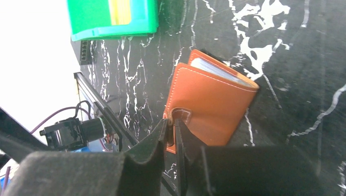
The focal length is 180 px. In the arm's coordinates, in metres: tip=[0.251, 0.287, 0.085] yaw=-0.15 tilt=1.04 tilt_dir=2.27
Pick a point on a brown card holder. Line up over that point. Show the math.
Brown card holder: pixel (213, 106)
Where the gripper would land: (182, 115)
Offset right in the image ≈ 0.017 m
Offset up in the image ≈ 0.009 m
Image right, in the arm's axes = (cos(yaw), sin(yaw)) = (cos(-0.15), sin(-0.15)) = (0.989, -0.149)
Image up, in the arm's axes = (-sin(yaw), cos(yaw)) = (0.149, 0.989)
Move = offset right × image right + offset up × image up = 0.017 × (0.989, -0.149) + 0.009 × (0.149, 0.989) = (0.018, 0.006) m
New position = tip + move = (0.251, 0.287) + (0.018, 0.006) = (0.269, 0.293) m
Distance to move = √(0.018² + 0.006²) = 0.019 m
Already lined up (within 0.02 m)? 0.019 < 0.02, so yes
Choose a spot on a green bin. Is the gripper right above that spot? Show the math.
Green bin: pixel (89, 18)
Where the gripper would land: (182, 115)
Offset right in the image ≈ -0.243 m
Offset up in the image ≈ 0.113 m
Image right, in the arm's axes = (cos(yaw), sin(yaw)) = (cos(-0.15), sin(-0.15)) = (0.989, -0.149)
Image up, in the arm's axes = (-sin(yaw), cos(yaw)) = (0.149, 0.989)
Move = offset right × image right + offset up × image up = -0.243 × (0.989, -0.149) + 0.113 × (0.149, 0.989) = (-0.223, 0.148) m
New position = tip + move = (0.251, 0.287) + (-0.223, 0.148) = (0.028, 0.435) m
Distance to move = √((-0.223)² + 0.148²) = 0.268 m
Lined up (within 0.02 m)? 0.268 ≥ 0.02, so no
